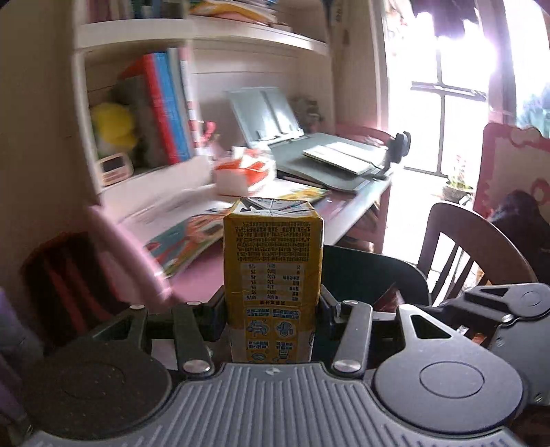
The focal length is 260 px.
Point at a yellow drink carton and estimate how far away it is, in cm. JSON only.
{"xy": [273, 272], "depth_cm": 10.4}
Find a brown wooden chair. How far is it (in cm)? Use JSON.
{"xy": [474, 248], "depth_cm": 37.0}
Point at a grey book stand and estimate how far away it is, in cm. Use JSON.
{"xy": [295, 138], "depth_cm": 91.5}
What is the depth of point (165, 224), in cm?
43.3
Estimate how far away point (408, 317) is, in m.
0.080
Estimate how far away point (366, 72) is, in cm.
101.2
